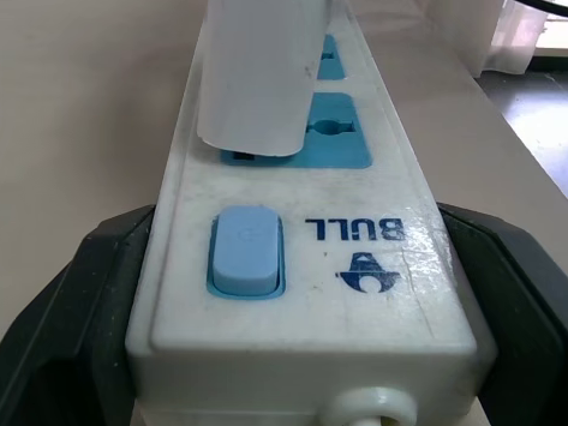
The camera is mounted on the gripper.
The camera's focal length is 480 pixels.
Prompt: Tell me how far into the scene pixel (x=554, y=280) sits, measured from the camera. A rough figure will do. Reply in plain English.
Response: 0.07 meters from the camera.

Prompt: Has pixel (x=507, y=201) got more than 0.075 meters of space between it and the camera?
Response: yep

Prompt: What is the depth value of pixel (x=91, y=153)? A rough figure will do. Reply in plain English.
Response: Around 0.15 meters.

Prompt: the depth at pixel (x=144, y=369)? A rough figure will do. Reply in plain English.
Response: Estimated at 0.07 meters.

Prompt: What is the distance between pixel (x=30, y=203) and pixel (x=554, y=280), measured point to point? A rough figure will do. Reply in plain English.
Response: approx 0.13 meters

